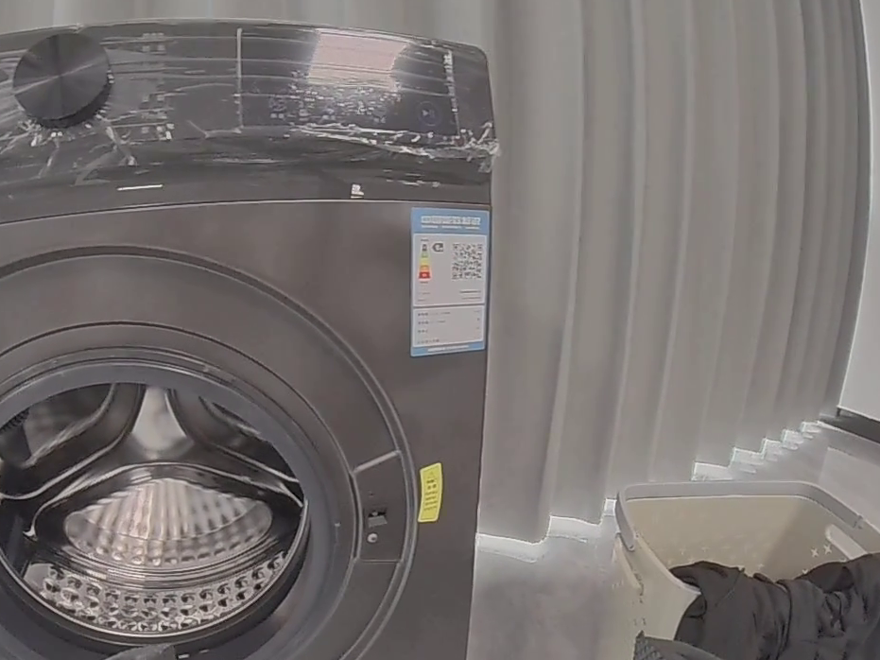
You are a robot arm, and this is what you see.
For the longest reach from an image edge to the dark grey washing machine at x=120, y=320, should the arm enter from the right or left edge?
=> right
If this image were a map with north pointing down, which of the blue-and-white label at x=447, y=274 or the yellow sticker at x=435, y=471 would lie further north?
=> the yellow sticker
